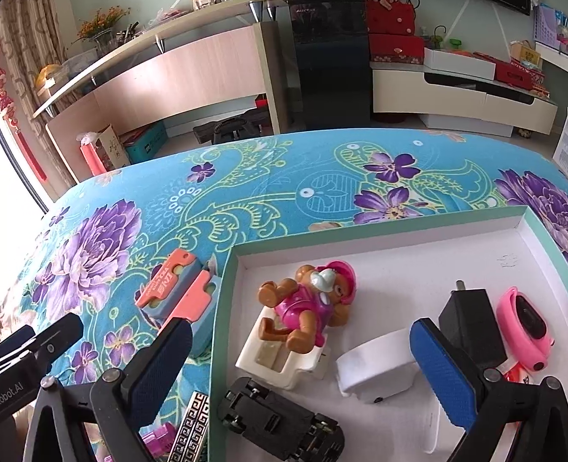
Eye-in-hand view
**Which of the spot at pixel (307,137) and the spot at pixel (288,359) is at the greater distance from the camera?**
the spot at pixel (307,137)

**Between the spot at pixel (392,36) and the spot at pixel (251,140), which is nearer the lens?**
the spot at pixel (251,140)

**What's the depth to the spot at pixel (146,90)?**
121.6 centimetres

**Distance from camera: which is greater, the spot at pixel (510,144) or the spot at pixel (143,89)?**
the spot at pixel (143,89)

